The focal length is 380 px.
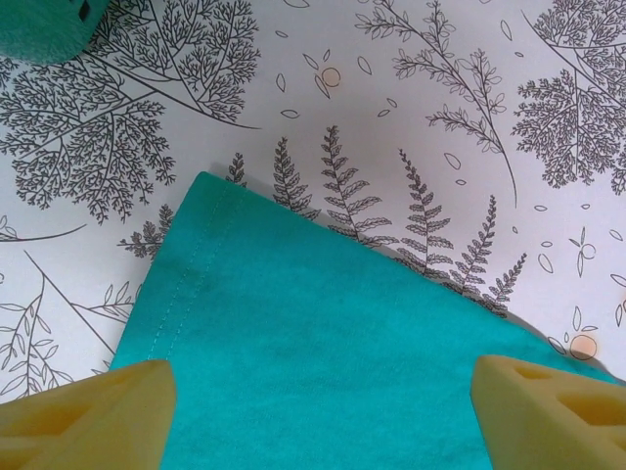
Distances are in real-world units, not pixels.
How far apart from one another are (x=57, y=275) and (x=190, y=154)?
2.53 inches

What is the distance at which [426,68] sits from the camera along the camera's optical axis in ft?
0.499

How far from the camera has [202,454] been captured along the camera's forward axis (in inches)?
5.60

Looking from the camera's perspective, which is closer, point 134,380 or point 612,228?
point 134,380

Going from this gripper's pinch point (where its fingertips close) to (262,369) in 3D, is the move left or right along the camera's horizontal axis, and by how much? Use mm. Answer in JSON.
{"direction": "left", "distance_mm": 22}

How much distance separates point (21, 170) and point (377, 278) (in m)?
0.135

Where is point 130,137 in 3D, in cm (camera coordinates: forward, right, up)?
(13.8, -6.8, 3.6)

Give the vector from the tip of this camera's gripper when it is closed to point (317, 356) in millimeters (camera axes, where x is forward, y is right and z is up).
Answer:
(53, -1, -12)

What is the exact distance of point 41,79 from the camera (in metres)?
0.133

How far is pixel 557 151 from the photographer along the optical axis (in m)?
0.160

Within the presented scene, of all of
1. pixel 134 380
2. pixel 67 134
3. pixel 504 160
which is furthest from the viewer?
pixel 504 160

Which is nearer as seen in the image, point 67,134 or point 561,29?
point 67,134

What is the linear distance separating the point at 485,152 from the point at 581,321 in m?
0.085

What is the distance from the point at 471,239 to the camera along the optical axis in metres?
0.156

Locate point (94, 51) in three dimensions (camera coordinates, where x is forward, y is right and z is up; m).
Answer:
(0.136, -0.080, 0.066)

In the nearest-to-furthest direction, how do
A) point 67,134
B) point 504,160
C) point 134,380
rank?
point 134,380
point 67,134
point 504,160

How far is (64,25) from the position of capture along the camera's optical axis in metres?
0.111

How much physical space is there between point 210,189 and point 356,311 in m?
0.072

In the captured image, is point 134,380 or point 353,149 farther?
point 353,149

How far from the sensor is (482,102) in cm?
15.5

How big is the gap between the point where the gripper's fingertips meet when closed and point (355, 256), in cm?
6.2

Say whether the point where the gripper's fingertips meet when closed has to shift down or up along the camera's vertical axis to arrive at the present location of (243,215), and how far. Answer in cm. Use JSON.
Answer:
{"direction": "up", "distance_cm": 4.2}

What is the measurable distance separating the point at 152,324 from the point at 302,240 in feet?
0.208

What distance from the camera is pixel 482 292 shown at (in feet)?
0.515

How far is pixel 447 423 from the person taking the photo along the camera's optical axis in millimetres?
154

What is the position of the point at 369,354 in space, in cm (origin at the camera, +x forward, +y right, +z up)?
(14.9, 2.1, -4.7)
